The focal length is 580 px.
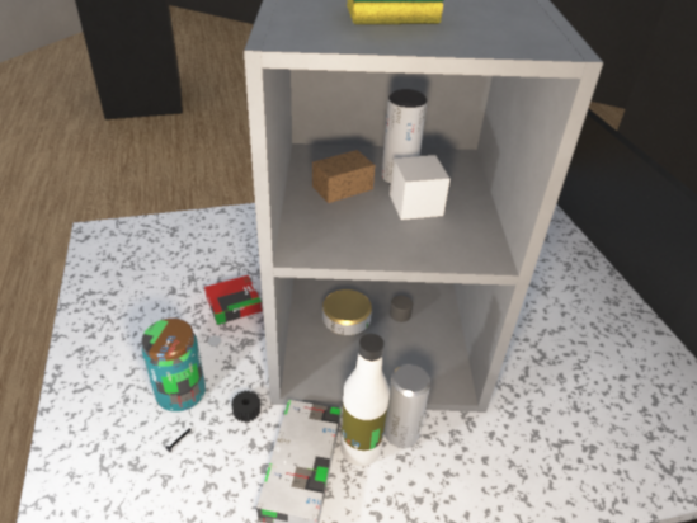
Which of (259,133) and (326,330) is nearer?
(259,133)

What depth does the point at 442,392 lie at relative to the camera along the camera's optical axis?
911 millimetres

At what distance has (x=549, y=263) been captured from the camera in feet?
3.885

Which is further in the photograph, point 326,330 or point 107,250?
point 107,250

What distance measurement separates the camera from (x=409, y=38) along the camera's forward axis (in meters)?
0.571

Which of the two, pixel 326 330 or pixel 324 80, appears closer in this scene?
pixel 324 80

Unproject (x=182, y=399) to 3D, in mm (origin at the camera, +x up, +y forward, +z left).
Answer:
(-205, 856, 248)

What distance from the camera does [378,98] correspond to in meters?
0.891

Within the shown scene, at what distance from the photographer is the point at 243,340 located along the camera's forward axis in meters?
0.993

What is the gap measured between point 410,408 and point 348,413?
0.086 meters

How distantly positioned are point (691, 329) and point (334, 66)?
0.821 meters

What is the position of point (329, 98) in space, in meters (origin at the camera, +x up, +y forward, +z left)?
(0.255, 0.890, 0.030)

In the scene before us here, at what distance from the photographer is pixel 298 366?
0.937 metres

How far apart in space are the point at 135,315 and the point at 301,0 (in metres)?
0.637

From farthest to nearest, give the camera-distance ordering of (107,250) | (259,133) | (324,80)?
(107,250)
(324,80)
(259,133)

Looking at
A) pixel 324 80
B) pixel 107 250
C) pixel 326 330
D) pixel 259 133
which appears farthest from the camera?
pixel 107 250

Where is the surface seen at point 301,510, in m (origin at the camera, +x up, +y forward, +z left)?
(-0.315, 0.733, 0.060)

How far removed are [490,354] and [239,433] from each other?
387mm

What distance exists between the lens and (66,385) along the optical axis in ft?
2.974

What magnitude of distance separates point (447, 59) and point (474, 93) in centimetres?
36.9

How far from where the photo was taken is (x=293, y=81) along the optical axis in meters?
0.873

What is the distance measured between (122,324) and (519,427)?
68.5 centimetres

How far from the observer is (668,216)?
1023mm
